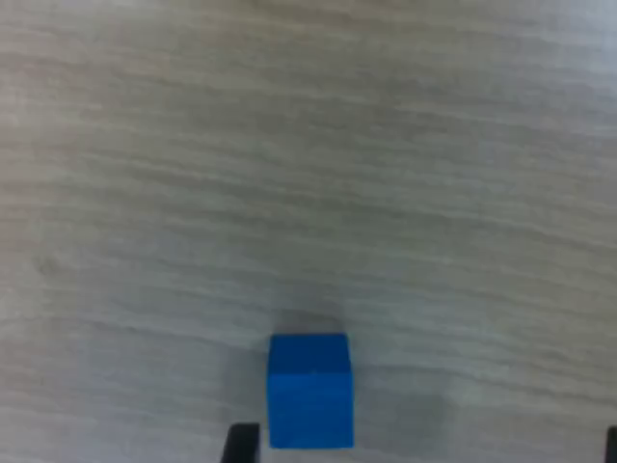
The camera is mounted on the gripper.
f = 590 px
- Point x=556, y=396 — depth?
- Approximately 0.20 metres.
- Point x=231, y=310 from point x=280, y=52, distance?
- ~0.08 metres
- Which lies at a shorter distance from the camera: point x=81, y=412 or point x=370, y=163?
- It's point x=370, y=163.
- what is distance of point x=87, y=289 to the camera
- I'd estimate 0.19 metres.
